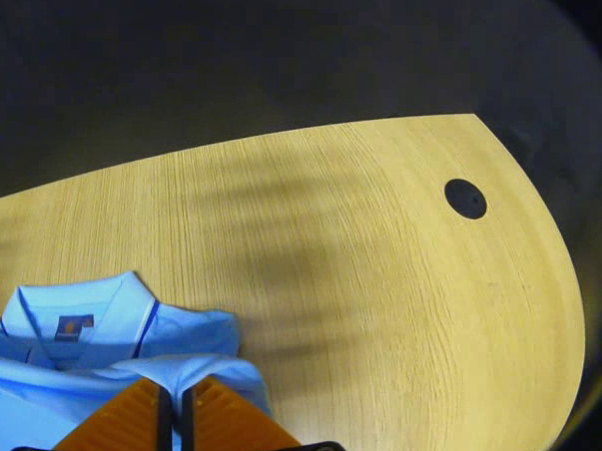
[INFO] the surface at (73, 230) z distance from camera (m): 0.28
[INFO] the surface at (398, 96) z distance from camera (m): 0.35
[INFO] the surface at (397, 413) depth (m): 0.20
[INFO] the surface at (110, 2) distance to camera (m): 0.15
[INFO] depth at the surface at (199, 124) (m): 0.31
